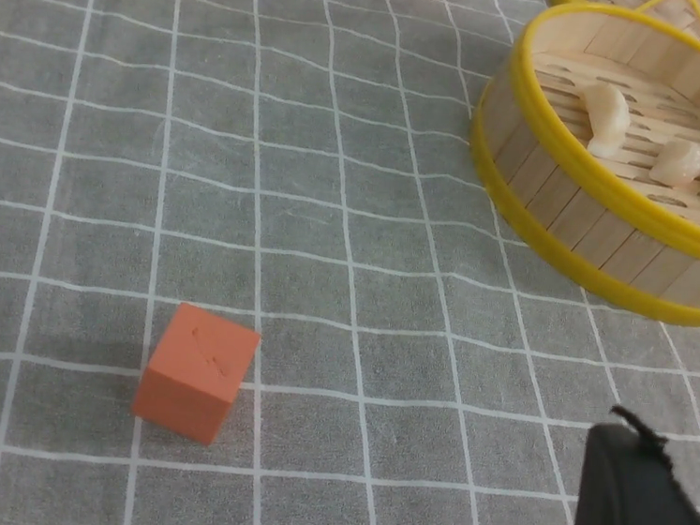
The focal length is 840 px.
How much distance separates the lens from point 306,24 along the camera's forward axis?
567 mm

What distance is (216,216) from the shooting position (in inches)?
16.66

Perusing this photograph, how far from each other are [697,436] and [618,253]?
0.350ft

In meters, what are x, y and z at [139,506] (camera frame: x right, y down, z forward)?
(-0.078, 0.091, 0.314)

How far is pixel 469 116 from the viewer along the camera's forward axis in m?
0.568

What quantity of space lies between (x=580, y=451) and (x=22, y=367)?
25.9 centimetres

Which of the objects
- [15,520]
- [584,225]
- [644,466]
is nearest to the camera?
[644,466]

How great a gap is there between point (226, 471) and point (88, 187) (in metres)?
0.156

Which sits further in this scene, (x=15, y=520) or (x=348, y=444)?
(x=348, y=444)

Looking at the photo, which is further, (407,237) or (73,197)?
(407,237)

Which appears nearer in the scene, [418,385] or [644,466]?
[644,466]

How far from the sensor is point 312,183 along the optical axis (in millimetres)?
467

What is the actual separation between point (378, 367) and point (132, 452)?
12.4 cm

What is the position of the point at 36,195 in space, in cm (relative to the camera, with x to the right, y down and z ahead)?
(-14.3, -3.1, 38.9)

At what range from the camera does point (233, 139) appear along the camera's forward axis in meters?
0.467

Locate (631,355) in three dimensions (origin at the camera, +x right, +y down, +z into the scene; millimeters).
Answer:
(157, 52, 472)

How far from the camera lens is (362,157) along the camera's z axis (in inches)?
19.66

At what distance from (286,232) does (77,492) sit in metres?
0.173

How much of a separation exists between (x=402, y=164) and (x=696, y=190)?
0.618 feet

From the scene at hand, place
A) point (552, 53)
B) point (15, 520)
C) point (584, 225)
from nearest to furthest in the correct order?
point (15, 520) < point (584, 225) < point (552, 53)

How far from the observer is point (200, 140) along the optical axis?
45.5 centimetres

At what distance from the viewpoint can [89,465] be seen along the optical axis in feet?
1.040

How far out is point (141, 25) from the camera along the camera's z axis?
498mm
